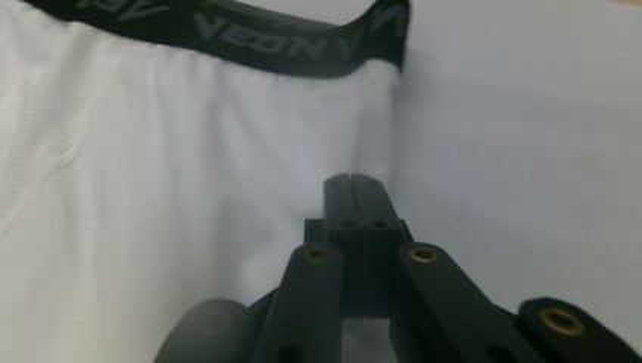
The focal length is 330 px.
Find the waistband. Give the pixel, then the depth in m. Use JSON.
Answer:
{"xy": [288, 41], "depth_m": 0.143}

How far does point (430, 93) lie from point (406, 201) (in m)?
0.052

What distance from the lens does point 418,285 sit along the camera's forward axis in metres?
0.060

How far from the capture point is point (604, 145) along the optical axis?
0.122m

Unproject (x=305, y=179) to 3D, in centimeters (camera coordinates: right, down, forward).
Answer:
(-0.5, -0.1, 10.8)

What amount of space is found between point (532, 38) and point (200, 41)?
0.506 ft

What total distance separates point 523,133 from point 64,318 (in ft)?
0.571

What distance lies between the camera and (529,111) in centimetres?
13.1

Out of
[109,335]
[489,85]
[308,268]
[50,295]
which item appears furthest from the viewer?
[489,85]

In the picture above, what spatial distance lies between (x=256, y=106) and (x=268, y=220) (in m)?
0.053

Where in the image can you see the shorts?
(152, 227)

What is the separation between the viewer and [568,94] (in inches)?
5.27

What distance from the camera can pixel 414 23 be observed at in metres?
0.159

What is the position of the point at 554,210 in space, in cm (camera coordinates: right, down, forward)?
(8.0, 1.0, 11.2)

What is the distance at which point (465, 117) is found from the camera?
0.131 meters

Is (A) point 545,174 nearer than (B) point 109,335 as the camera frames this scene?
No

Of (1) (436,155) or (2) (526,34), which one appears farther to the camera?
(2) (526,34)

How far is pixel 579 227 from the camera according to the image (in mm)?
109

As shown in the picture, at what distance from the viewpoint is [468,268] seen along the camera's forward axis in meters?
0.105
